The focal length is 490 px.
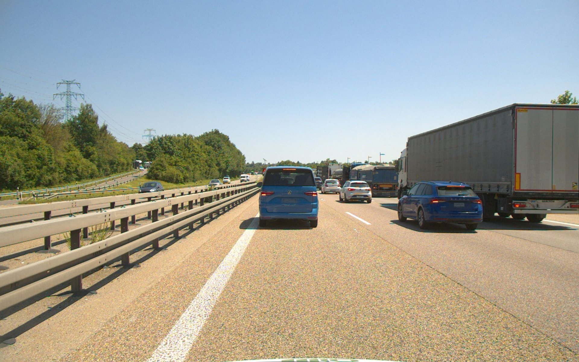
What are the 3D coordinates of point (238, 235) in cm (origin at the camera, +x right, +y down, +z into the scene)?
(-151, 150, 1329)

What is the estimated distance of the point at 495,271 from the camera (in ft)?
27.2

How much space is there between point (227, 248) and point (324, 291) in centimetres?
458

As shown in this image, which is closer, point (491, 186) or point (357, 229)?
point (357, 229)

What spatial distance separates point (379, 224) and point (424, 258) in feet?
24.0

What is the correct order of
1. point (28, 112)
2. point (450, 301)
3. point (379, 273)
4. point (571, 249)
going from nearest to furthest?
point (450, 301) < point (379, 273) < point (571, 249) < point (28, 112)

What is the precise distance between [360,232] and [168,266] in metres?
7.12

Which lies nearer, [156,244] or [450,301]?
[450,301]

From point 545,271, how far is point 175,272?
6.25 meters

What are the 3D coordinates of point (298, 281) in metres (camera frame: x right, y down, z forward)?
(0.07, 1.49, 7.35)

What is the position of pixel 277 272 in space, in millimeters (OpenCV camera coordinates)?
(-279, 1504, 8110)

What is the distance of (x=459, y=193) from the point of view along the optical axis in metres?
14.2

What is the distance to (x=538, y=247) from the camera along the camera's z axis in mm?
11393

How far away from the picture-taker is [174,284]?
718cm

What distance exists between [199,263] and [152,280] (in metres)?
1.50

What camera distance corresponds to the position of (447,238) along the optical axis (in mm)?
13053

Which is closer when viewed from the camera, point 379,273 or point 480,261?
point 379,273

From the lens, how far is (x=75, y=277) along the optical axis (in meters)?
5.52

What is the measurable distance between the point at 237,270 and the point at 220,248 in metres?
2.64

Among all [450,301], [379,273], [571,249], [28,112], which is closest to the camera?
[450,301]

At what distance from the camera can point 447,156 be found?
74.7ft

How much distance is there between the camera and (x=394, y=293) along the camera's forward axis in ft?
21.9

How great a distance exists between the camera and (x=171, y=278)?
24.9 ft
